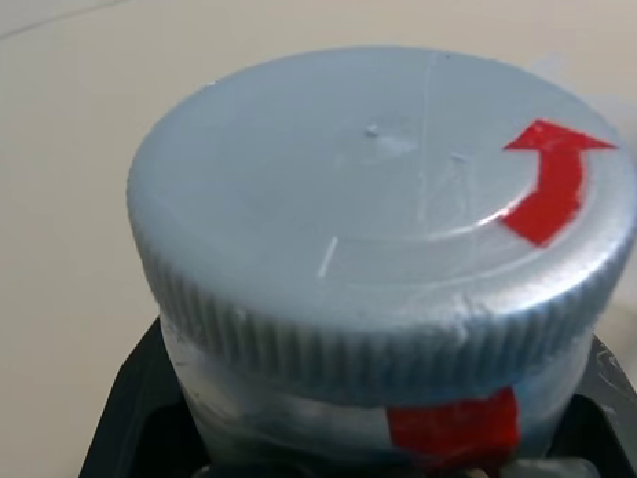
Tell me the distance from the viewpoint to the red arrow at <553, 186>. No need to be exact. In camera coordinates, the red arrow at <553, 186> has a depth of 65 mm.
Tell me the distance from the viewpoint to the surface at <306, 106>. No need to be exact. In camera coordinates, the surface at <306, 106> has a depth of 78 mm.
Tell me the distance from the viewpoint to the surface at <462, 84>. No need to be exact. In camera coordinates, the surface at <462, 84> has a depth of 81 mm.
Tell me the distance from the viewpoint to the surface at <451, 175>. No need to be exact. In camera coordinates, the surface at <451, 175> has a depth of 67 mm.
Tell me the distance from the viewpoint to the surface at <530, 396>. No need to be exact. In camera coordinates, the surface at <530, 396> has a depth of 65 mm.
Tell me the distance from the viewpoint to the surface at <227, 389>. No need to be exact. In camera coordinates, the surface at <227, 389> has a depth of 66 mm.
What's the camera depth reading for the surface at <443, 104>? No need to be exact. In camera coordinates, the surface at <443, 104> has a depth of 77 mm.
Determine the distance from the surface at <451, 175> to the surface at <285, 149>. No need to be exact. The real-world distance between the surface at <451, 175> and the surface at <285, 149> is approximately 22 mm.
